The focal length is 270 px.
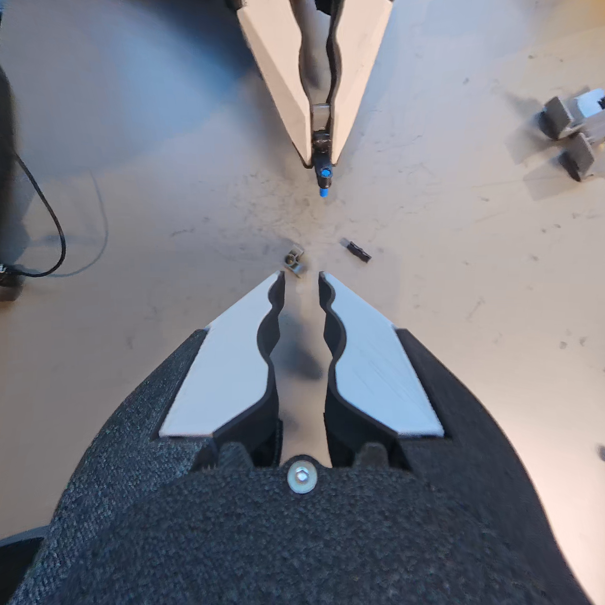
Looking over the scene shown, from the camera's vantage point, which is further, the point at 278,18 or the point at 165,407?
the point at 278,18

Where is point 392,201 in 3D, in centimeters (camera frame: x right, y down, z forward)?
(5.8, -6.5, 17.1)

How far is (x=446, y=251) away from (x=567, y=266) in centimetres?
7.6

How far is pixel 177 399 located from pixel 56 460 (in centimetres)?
14.2

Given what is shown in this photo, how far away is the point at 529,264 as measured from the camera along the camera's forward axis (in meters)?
0.166

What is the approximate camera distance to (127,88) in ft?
0.591

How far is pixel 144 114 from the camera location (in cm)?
17.8

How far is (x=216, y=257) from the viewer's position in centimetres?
16.6

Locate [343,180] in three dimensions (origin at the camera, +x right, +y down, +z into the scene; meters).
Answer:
(0.027, -0.079, 0.173)

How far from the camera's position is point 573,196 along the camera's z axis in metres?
0.172

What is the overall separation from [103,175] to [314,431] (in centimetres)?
20.4

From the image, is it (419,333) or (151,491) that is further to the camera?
(419,333)

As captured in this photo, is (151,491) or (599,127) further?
(599,127)

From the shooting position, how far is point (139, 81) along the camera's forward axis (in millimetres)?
181

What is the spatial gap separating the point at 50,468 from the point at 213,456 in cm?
15.4

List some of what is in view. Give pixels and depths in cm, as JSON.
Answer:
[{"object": "small grey connector", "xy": [294, 258], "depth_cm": 16.4}, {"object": "table", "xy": [472, 257], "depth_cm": 16.7}]

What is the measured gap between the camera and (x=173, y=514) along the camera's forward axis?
0.047m

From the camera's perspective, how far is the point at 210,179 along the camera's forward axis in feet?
0.566
